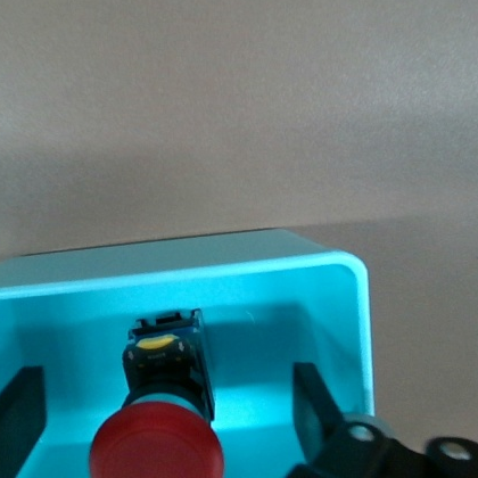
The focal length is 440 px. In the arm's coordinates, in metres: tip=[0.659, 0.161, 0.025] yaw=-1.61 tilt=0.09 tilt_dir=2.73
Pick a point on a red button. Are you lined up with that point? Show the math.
Red button: at (156, 447)
Where the gripper would land: (170, 376)
Offset right in the image ≈ 0.002 m
Offset up in the image ≈ 0.007 m, after correcting for the viewing angle (in raw pixels, the point is below the landing spot)
Image right, in the arm's axes = (cos(yaw), sin(yaw)) = (cos(-1.61), sin(-1.61)) = (-0.039, -0.999)
Image up, in the arm's axes = (-sin(yaw), cos(yaw)) = (0.999, -0.039)
Move = offset right · image right + offset up · image up = 0.002 · (-0.039, -0.999) + 0.007 · (0.999, -0.039) = (0.007, -0.002) m
Target = tip + move = (0.659, 0.161) + (0.007, -0.002) = (0.666, 0.159) m
Distance to move = √(0.007² + (-0.002)²) = 0.007 m
Lined up (within 0.02 m)? 0.007 < 0.02, so yes
